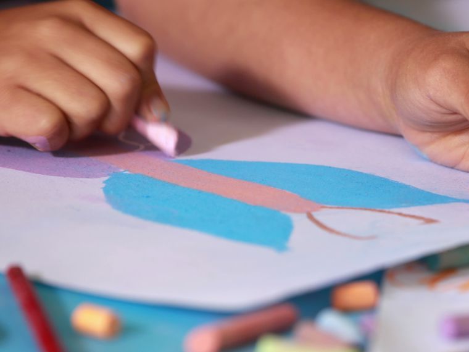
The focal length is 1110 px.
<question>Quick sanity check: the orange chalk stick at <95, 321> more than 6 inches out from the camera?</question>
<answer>yes</answer>
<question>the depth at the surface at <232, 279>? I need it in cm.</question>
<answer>40.9 centimeters</answer>
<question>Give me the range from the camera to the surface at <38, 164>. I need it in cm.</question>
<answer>53.6 centimeters</answer>
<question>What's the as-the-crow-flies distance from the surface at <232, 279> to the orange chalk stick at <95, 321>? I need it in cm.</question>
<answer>5.2 centimeters</answer>
